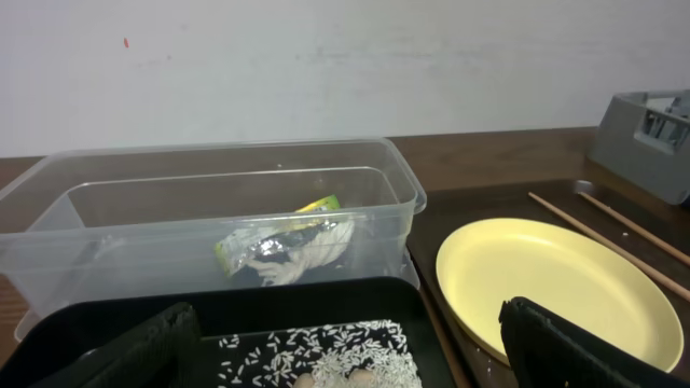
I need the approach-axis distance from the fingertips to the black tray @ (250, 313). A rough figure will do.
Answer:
Projected onto the approach axis, the distance from the fingertips to the black tray @ (250, 313) comes to 13cm.
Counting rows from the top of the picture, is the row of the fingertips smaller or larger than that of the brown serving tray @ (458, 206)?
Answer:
The row number is larger for the fingertips.
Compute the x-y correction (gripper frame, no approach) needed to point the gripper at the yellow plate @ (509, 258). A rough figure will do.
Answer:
To line the gripper up with the yellow plate @ (509, 258) in its own frame, it should move 16cm right and 14cm down.
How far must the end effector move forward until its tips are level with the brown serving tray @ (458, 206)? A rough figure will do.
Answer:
Moving straight along its axis, the tool tip reaches the level of the brown serving tray @ (458, 206) after 31cm.
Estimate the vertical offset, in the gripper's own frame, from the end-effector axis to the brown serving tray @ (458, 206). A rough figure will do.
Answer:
The up/down offset of the brown serving tray @ (458, 206) from the tool axis, in gripper coordinates, is 13cm down.
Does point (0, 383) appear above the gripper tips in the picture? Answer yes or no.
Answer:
No.
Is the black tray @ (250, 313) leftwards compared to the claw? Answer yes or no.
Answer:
yes
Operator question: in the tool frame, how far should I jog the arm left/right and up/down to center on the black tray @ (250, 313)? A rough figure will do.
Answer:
The alignment correction needed for the black tray @ (250, 313) in the gripper's frame is 7cm left and 12cm down.
